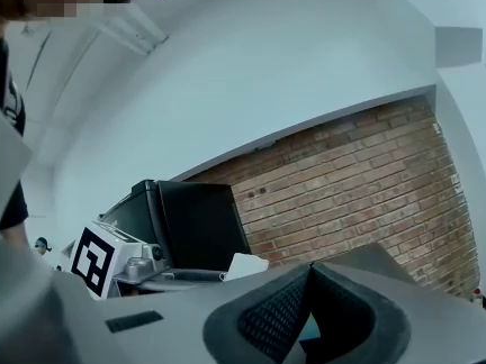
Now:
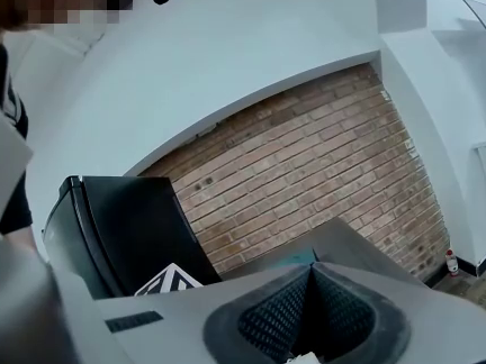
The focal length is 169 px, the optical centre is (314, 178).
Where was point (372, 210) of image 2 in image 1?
[411, 240]
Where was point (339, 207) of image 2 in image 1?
[379, 233]
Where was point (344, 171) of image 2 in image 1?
[390, 199]
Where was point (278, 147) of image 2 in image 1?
[330, 169]
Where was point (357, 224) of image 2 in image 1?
[394, 251]
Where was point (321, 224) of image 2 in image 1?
[360, 246]
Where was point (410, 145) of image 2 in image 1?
[455, 180]
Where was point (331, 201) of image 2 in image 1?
[373, 226]
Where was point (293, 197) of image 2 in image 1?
[338, 217]
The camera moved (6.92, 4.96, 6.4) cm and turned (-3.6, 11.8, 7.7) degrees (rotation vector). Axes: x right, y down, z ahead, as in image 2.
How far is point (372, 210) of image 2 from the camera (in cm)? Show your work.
In image 1: (411, 240)
Lens distortion: too large to triangulate
Depth: about 84.7 cm
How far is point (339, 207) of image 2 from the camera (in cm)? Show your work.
In image 1: (379, 233)
Lens distortion: small
Without the rotation = (379, 233) rotated by (3.6, -11.8, -7.7) degrees = (346, 212)
Shift in x = 346 - 339 = 7 px, too small to triangulate
Depth: about 82.8 cm
